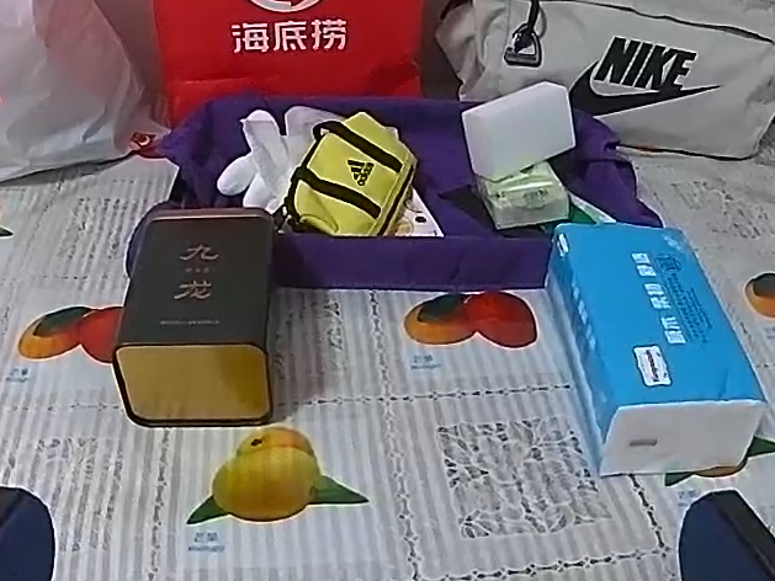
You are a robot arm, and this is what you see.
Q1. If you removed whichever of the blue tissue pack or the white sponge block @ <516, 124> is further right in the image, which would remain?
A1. the white sponge block

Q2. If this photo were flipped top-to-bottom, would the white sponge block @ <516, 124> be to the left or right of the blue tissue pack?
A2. left

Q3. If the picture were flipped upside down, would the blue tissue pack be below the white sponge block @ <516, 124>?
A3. no

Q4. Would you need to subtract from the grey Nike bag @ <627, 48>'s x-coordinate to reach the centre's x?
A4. yes

